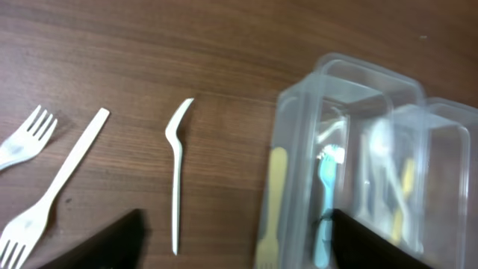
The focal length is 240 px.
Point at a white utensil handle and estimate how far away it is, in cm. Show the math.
Pixel: (87, 138)
Opposite edges: (45, 202), (106, 109)
Size in pixels = sqrt((106 - 45)^2 + (202 - 109)^2) = 111 px
Physical size ≈ 10.3 cm
Distance from the camera = focal length * physical size / size in pixels = 240 * 10.3 / 111 = 22.3 cm
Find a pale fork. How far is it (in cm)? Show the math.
Pixel: (24, 145)
Opposite edges: (15, 131), (37, 153)
Size in pixels = sqrt((37 - 15)^2 + (153 - 131)^2) = 31 px
Physical size ≈ 2.8 cm
Distance from the camera = focal length * physical size / size in pixels = 240 * 2.8 / 31 = 21.7 cm
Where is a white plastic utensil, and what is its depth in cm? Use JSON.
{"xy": [172, 128], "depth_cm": 27.0}
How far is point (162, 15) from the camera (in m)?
0.274
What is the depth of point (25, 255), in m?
0.214
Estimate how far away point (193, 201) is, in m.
0.272
